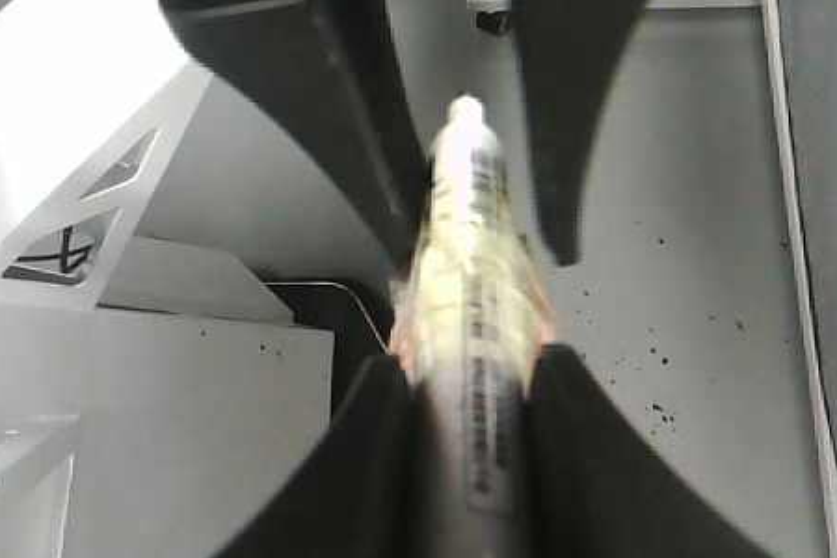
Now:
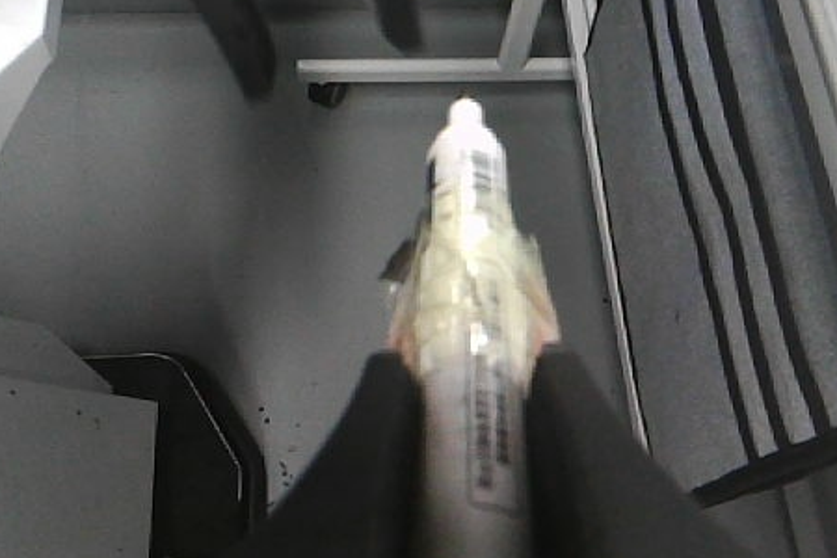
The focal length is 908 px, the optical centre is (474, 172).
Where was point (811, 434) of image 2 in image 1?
out of view
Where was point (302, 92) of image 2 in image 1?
[470, 20]
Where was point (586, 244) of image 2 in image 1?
[766, 185]
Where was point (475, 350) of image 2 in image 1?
moved
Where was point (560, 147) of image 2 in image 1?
[742, 80]
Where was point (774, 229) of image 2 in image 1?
out of view
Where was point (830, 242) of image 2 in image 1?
out of view
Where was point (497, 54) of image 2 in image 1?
out of view
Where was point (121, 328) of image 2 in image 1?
[301, 251]
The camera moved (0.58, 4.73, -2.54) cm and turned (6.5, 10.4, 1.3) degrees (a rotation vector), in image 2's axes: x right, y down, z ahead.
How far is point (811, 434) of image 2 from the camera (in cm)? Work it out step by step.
Same point in image 1: out of view, so can't triangulate
Depth by eye ≈ 43.2 cm
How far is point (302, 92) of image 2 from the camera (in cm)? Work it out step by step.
Same point in image 1: (470, 20)
Lens distortion: small
Corrected for the turn = (470, 20) rotated by (-6.5, -10.4, -1.3) degrees = (302, 125)
Shift in y = 125 − 92 = 33 px
Pixels from centre = 125 − 172 = -47 px
Depth = (focal length × move down − pixels from centre × move ahead) ÷ shift = (908 × 4.73 − (-47) × (-2.54)) ÷ 33 = (4294.84 − 119.38) ÷ 33 = 4175.46 ÷ 33 = 126.5 cm
